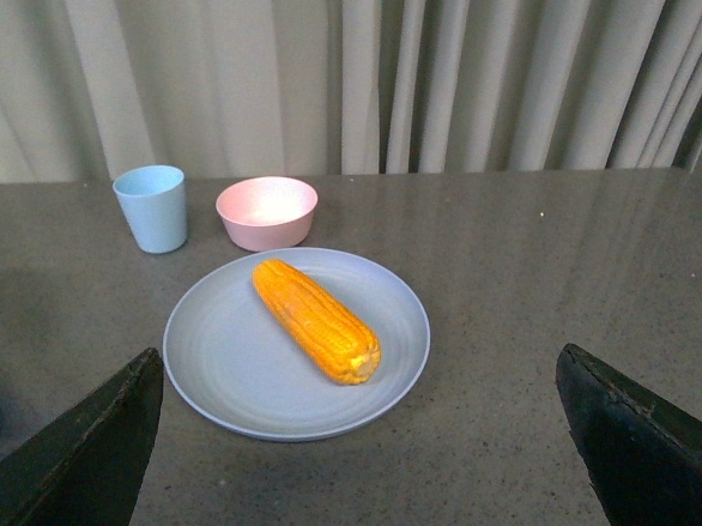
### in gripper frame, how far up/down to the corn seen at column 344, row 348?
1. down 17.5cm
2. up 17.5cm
1

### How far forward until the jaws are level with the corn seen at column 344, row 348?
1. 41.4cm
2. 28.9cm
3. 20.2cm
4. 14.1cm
3

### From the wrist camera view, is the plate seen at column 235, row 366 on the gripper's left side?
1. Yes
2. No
1

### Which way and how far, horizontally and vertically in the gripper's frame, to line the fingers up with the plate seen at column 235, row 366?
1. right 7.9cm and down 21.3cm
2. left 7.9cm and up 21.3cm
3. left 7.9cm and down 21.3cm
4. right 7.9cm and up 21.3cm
3

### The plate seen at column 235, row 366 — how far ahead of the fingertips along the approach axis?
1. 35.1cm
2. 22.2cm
2

